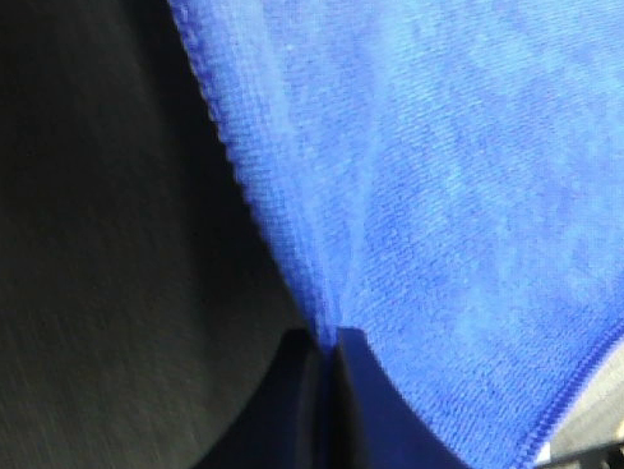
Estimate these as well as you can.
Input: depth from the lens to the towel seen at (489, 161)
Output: 20.4 cm
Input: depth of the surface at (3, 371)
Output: 14.7 cm
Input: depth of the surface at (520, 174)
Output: 21.3 cm
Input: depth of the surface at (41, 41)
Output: 13.8 cm
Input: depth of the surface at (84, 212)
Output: 15.0 cm
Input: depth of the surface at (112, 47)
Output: 14.6 cm
